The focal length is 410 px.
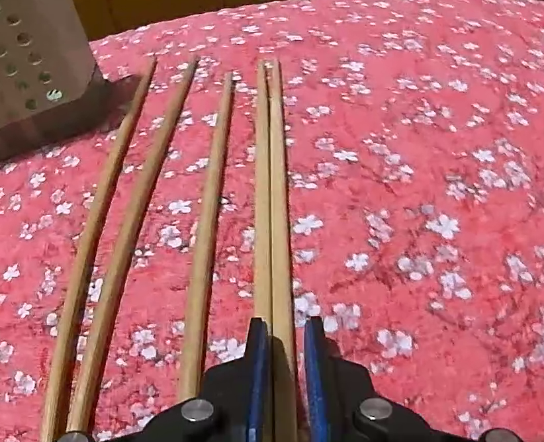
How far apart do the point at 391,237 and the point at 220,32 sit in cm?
22.2

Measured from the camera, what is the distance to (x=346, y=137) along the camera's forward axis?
195mm

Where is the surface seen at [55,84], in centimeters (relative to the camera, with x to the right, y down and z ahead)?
(-12.9, -8.1, 20.9)

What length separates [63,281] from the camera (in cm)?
16.4

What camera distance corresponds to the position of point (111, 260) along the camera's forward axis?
164mm

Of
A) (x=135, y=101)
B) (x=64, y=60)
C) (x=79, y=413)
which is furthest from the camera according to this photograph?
(x=135, y=101)

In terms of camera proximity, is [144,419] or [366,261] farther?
[366,261]

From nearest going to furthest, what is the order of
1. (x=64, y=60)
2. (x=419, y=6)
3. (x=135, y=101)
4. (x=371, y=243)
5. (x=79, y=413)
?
(x=79, y=413)
(x=371, y=243)
(x=64, y=60)
(x=135, y=101)
(x=419, y=6)

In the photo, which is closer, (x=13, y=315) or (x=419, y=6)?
(x=13, y=315)

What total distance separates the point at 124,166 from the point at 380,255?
5.46 inches

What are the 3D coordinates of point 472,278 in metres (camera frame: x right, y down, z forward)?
(0.074, 0.021, 0.137)

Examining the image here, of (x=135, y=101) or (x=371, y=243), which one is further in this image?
(x=135, y=101)

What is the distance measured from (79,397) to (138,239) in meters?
0.074

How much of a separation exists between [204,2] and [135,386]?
4.403 feet

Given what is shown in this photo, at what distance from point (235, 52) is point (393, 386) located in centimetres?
23.3

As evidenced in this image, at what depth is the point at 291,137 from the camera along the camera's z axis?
0.657 ft

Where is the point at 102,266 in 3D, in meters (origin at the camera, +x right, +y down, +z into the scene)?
(-0.074, 0.020, 0.167)

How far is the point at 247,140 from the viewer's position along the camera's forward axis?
20.4 cm

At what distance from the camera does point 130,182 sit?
7.82 inches

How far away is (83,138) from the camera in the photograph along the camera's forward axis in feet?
0.759

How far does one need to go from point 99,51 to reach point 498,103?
0.309 metres

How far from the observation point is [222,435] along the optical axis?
7.3 cm

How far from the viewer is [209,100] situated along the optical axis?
232 mm
